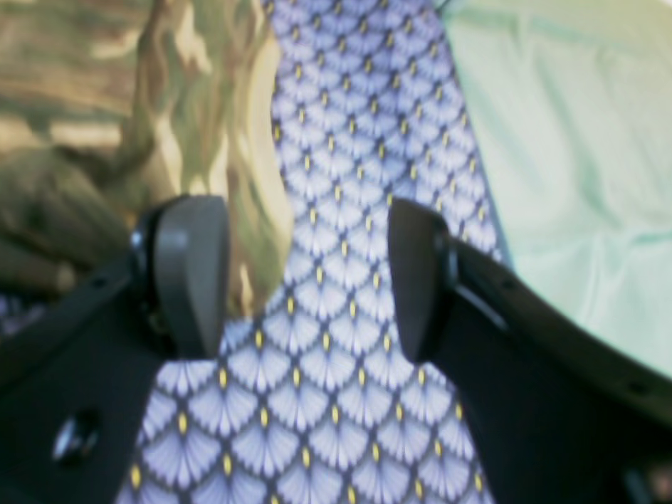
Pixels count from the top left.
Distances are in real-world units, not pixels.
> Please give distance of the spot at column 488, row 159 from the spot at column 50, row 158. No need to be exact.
306 mm
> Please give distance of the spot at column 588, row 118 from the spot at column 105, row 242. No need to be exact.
468 mm
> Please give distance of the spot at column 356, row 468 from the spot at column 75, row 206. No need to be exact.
192 mm
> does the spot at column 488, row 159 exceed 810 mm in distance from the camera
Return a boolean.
False
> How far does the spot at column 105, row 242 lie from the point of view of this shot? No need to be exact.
182 mm
